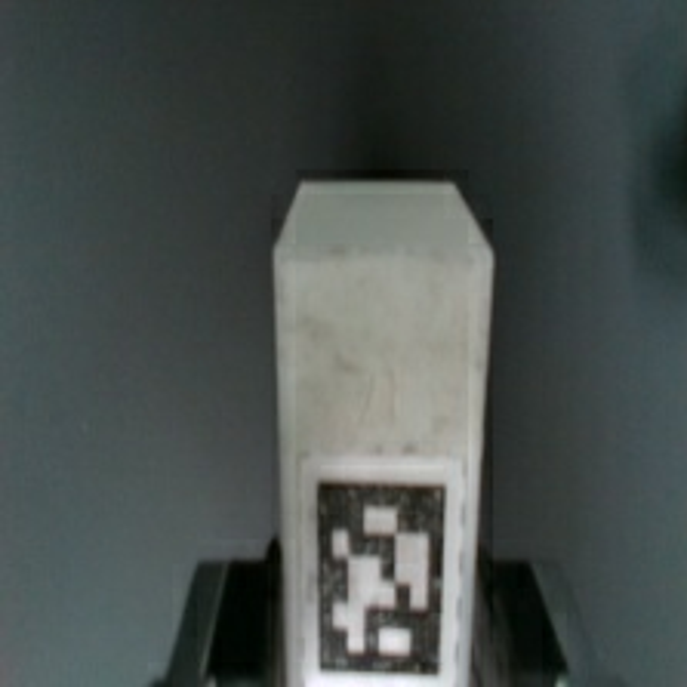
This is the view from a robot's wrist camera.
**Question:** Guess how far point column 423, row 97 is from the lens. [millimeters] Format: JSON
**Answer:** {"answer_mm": 105}

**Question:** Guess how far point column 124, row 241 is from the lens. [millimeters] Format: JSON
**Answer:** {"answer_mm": 118}

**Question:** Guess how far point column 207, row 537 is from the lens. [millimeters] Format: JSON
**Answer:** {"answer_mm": 129}

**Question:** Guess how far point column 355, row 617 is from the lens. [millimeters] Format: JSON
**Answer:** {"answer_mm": 75}

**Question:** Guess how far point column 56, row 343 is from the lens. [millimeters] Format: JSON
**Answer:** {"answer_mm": 125}

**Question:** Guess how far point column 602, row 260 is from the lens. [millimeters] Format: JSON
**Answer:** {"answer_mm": 106}

